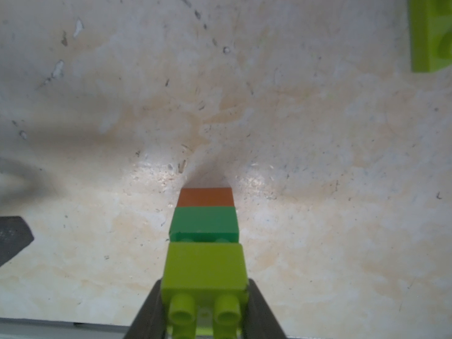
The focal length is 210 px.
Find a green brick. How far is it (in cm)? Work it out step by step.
Position in the image: (199, 224)
Edges: (170, 224), (237, 224)
Apparent size = 237 - 170 = 67 px
Actual size ≈ 2.9 cm
Distance from the camera = focal length · actual size / apparent size = 210 · 2.9 / 67 = 9.1 cm
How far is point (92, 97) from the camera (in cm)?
10.3
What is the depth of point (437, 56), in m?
0.087
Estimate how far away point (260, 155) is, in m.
0.113
